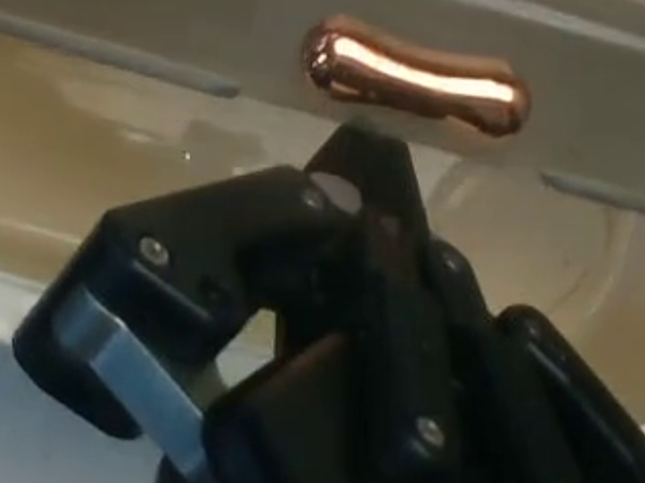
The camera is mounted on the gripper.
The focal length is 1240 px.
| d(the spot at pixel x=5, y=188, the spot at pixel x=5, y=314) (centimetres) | 13 |
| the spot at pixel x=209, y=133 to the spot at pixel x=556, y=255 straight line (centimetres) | 14 |
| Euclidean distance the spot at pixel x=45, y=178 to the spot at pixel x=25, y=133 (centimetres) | 2 |
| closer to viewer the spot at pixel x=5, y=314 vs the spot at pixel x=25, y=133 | spot at pixel x=5, y=314 |
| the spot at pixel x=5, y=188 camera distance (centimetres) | 46 |
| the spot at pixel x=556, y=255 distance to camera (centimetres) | 49 |
